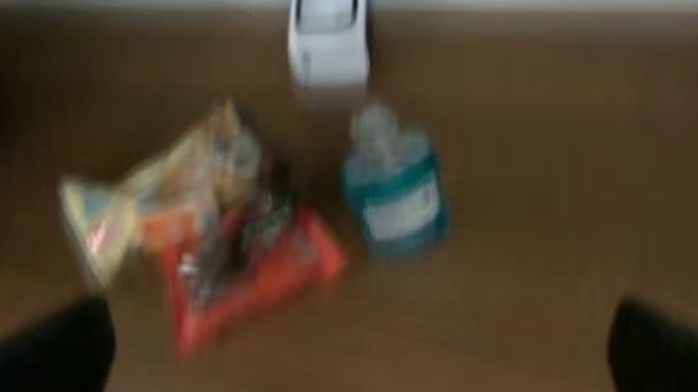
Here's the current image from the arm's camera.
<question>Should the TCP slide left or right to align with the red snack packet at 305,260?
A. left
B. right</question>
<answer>A</answer>
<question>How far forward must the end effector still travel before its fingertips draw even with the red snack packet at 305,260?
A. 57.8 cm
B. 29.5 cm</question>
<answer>B</answer>
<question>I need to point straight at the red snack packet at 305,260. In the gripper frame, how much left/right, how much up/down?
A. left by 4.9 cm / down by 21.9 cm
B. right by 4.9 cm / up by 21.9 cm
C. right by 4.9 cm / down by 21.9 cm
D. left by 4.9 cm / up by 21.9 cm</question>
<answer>A</answer>
